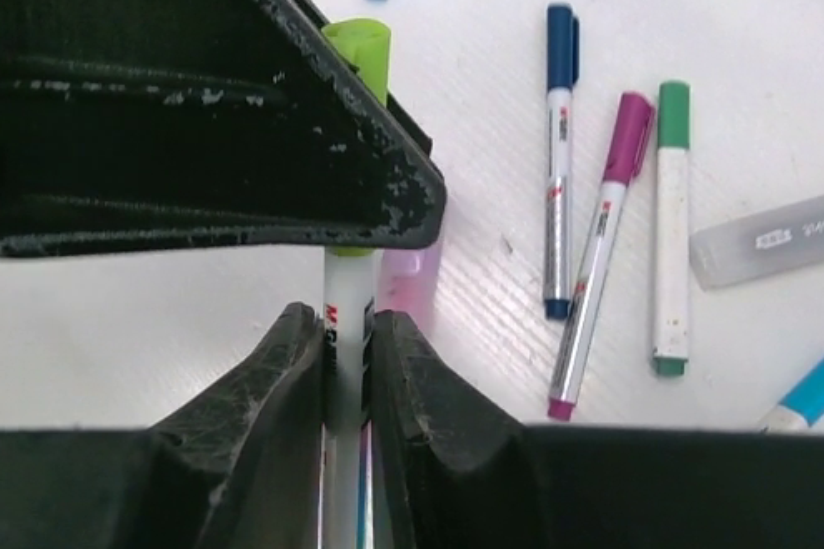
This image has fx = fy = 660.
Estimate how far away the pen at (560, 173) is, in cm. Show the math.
True size ≈ 14.0 cm
Edge pixels: (559, 318), (563, 4)
Size in the image = √((563 − 559)² + (318 − 4)²) = 314 px
Depth = focal length × true size / size in the image = 660 × 14.0 / 314 = 29.4 cm
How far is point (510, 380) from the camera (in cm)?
26.9
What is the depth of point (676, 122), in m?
0.269
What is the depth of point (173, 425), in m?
0.081
